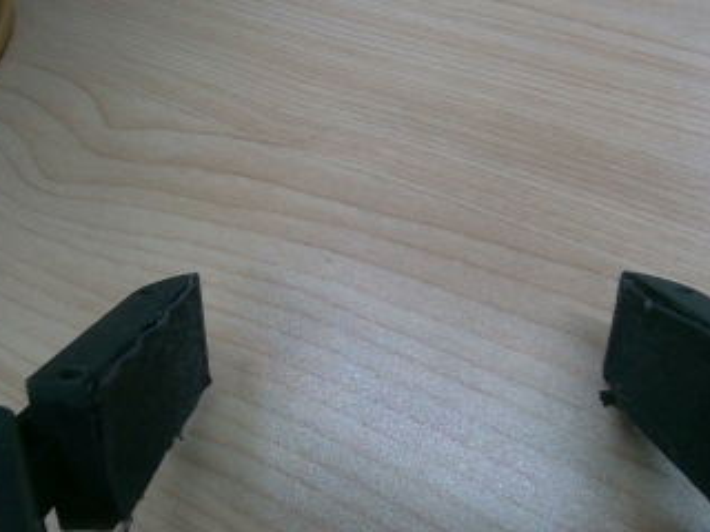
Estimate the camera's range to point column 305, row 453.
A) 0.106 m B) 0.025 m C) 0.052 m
A
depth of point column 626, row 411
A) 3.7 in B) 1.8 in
A
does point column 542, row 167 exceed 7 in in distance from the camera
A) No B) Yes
A
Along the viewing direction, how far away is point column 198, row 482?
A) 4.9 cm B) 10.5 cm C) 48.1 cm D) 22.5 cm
B
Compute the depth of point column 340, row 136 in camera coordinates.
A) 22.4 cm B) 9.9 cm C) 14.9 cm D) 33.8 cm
C
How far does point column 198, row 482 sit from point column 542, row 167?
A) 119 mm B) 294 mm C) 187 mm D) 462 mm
A
